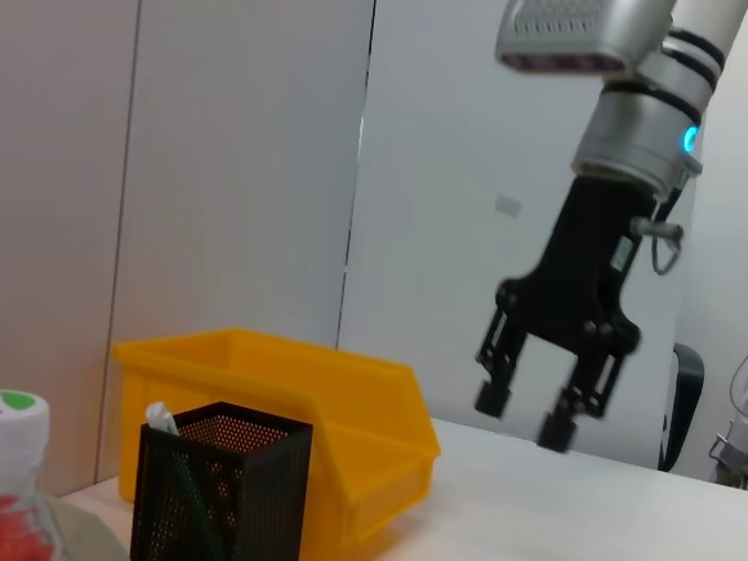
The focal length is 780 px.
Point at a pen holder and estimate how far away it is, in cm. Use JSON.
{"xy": [219, 489], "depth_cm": 42.1}
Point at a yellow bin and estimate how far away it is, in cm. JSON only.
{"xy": [298, 392], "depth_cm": 50.9}
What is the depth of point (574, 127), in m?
0.894
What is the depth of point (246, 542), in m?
0.427
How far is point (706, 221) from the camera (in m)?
2.367
